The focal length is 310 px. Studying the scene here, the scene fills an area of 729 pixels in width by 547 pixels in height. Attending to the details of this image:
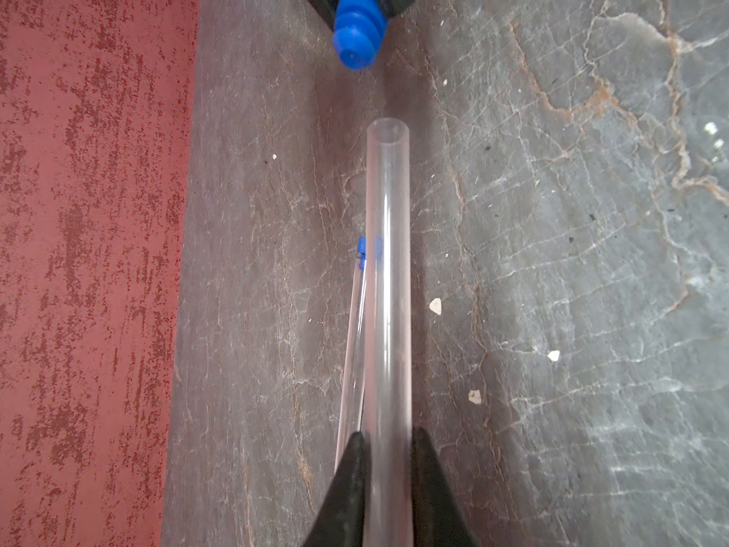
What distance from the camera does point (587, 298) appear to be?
12.1cm

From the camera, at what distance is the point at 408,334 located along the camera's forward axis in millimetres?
94

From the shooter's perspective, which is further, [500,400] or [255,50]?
[255,50]

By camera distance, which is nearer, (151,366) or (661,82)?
(661,82)

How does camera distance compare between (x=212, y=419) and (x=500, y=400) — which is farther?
(x=212, y=419)

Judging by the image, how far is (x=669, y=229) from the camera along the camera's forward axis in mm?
104

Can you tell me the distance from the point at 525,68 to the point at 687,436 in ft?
0.530

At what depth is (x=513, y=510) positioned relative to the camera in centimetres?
13.5

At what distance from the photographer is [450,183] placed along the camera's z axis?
0.174 m

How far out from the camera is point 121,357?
479 mm

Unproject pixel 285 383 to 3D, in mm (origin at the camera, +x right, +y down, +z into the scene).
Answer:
(-68, 90, 276)

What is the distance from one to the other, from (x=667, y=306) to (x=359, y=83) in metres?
0.233

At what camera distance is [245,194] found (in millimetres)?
369

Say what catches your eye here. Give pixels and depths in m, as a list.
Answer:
- test tube (387,284): 0.096 m

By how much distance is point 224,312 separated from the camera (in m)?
0.382

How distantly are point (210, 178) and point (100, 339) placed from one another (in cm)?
26.1

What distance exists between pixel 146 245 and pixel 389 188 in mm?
537

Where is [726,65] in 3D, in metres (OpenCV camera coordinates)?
(0.128, -0.069, 0.097)
